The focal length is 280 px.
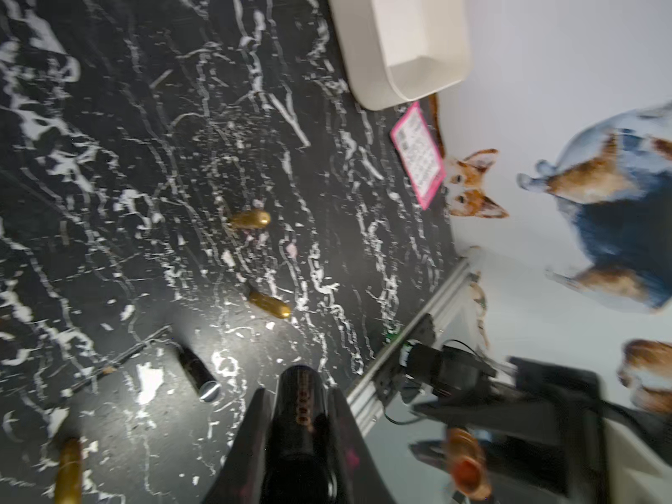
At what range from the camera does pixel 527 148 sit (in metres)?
0.569

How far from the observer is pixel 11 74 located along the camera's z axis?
0.190 m

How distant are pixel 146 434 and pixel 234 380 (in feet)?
0.325

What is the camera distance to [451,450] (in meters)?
0.168

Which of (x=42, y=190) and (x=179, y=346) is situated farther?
(x=179, y=346)

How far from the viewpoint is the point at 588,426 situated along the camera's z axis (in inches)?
7.17

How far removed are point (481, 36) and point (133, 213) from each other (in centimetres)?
62.7

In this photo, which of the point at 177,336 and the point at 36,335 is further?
the point at 177,336

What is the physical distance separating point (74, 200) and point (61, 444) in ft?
0.675

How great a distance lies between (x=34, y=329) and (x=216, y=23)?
33.4 centimetres

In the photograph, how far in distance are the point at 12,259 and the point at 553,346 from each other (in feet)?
3.031

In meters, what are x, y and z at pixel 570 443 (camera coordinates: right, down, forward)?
(0.131, 0.102, 0.179)

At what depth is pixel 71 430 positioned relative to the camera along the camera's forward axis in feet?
0.760

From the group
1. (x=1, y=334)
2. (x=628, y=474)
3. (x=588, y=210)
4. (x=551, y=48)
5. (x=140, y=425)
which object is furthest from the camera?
(x=588, y=210)

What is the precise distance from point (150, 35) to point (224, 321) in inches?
11.44

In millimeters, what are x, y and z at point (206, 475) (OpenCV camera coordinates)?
(-155, 248, 323)

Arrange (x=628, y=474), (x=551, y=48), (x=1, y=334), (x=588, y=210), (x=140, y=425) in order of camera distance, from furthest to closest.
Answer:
(x=588, y=210), (x=551, y=48), (x=140, y=425), (x=1, y=334), (x=628, y=474)

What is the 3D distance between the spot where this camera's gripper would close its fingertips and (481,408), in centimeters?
14.7

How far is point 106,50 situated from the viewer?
229 millimetres

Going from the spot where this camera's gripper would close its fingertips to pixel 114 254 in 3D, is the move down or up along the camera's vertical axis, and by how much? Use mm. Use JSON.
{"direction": "up", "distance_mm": 46}

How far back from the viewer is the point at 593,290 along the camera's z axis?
605 millimetres

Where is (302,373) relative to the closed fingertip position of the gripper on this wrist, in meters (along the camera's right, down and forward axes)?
(-0.001, -0.008, 0.005)

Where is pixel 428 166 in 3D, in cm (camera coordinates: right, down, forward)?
(18.3, -16.5, 59.8)

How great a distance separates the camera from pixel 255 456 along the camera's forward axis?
0.199 ft

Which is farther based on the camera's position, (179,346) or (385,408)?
(385,408)

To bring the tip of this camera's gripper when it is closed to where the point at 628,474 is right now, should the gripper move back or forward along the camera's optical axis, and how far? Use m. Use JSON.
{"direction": "forward", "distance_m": 0.079}

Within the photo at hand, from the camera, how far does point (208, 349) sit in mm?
314
